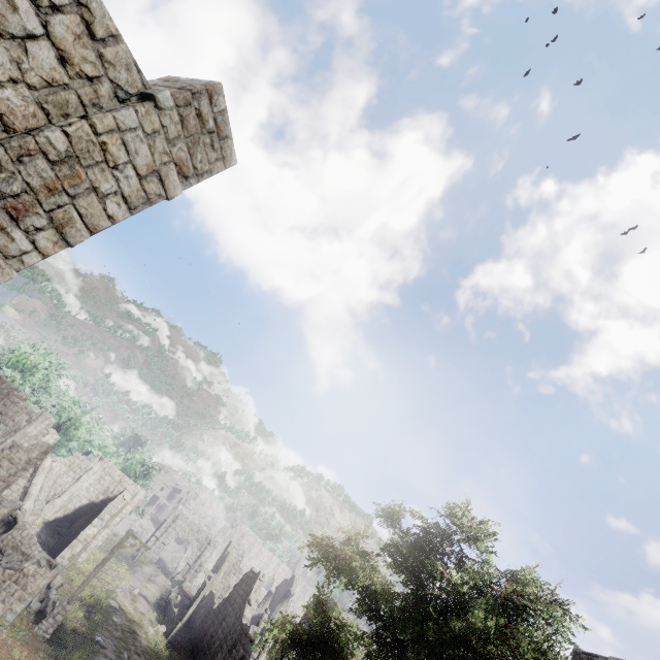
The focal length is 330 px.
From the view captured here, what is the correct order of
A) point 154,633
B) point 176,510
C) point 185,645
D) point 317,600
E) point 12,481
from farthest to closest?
point 176,510, point 185,645, point 154,633, point 12,481, point 317,600

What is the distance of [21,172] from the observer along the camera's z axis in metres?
3.85

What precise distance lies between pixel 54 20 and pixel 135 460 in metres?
44.7

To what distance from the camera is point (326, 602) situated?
430 inches

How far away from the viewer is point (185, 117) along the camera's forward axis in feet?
17.0

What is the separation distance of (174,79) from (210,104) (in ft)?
2.99

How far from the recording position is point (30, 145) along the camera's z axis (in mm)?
3828

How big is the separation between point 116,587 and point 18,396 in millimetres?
17752

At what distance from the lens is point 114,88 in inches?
178

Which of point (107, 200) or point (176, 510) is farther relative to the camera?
point (176, 510)

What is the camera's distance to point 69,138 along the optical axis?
4.10 m

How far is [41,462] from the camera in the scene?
1062 inches

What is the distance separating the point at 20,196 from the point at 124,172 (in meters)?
1.30

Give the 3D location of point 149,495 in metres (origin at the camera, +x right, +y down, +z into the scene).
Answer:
(-41.54, 37.99, 75.75)

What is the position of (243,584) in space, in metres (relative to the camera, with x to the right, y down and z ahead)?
(-6.98, 20.62, 26.77)

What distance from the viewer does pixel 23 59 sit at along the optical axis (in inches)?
146

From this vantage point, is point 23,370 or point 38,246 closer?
point 38,246

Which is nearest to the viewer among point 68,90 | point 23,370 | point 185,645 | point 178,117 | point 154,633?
point 68,90

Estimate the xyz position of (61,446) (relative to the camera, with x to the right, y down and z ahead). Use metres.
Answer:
(-29.23, 12.62, 35.91)

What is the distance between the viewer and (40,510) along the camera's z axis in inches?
1046

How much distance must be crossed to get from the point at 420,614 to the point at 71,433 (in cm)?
4030

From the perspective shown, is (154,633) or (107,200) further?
(154,633)

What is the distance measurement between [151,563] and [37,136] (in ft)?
172
